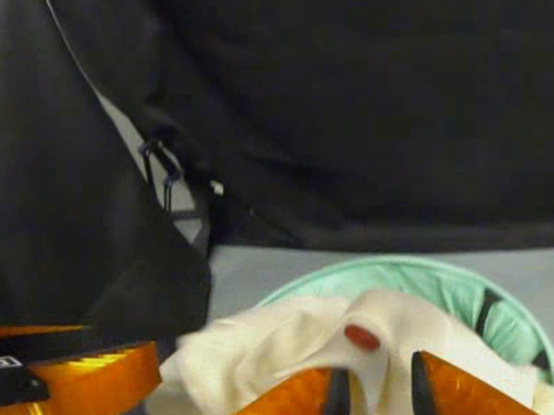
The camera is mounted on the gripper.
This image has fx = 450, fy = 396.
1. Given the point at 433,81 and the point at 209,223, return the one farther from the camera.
The point at 209,223.
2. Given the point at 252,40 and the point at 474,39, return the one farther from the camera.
The point at 252,40.
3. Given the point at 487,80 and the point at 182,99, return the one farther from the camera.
The point at 182,99.
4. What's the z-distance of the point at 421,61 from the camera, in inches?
Around 28.4 inches.
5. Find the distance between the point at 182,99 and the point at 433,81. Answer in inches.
Around 20.7 inches.
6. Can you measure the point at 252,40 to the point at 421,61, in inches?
Around 12.8 inches.
